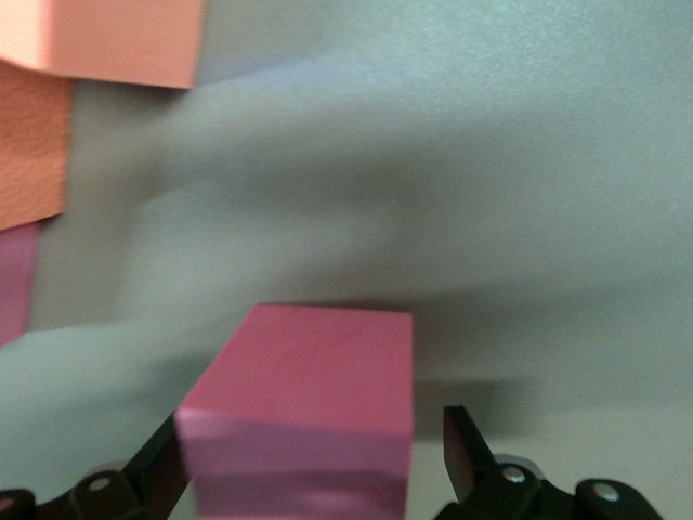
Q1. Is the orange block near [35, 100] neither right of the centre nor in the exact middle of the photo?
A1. Yes.

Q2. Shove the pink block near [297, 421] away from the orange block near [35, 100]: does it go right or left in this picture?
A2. Right.

